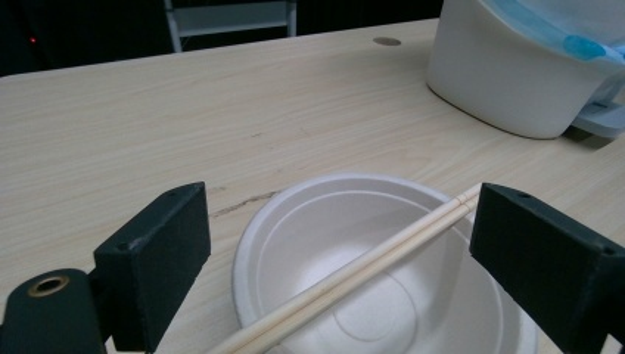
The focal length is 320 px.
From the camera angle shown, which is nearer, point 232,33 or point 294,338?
point 294,338

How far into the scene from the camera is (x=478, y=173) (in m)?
0.280

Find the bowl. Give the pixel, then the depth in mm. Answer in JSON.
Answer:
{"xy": [310, 214], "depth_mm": 189}

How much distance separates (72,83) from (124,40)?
1483 millimetres

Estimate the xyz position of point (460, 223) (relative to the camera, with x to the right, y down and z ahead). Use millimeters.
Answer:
(81, 25, 174)

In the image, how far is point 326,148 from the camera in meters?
0.297

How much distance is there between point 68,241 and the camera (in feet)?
0.670

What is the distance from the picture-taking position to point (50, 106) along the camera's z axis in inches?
13.12

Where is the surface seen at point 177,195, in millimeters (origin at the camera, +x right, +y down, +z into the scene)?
(-35, 5, 83)

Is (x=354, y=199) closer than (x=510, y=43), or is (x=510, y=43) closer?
(x=354, y=199)

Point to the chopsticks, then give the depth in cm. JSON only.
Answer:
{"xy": [361, 272], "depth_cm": 13.6}

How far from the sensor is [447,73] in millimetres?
368

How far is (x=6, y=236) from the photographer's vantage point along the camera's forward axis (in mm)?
205

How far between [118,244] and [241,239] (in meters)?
0.094

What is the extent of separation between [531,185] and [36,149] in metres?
0.428

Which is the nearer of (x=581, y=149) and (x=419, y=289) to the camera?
(x=419, y=289)

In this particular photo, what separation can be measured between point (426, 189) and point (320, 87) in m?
0.244

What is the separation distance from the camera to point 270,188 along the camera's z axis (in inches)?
9.92

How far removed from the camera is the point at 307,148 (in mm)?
295
